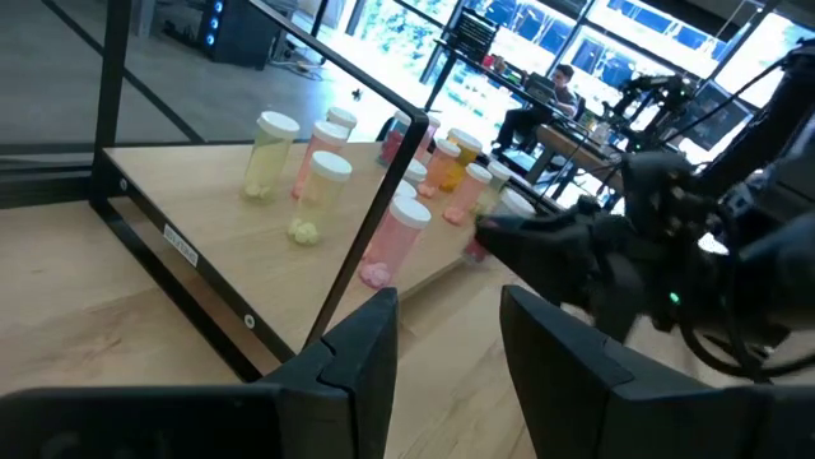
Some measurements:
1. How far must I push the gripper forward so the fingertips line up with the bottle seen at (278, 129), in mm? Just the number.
191
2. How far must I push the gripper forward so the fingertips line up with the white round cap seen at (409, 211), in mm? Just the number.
157
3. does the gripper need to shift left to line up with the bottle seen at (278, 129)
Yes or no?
yes
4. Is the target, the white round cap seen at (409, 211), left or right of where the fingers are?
left
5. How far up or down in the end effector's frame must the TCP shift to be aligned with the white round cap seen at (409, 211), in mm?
down: 21
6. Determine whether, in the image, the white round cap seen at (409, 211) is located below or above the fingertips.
above
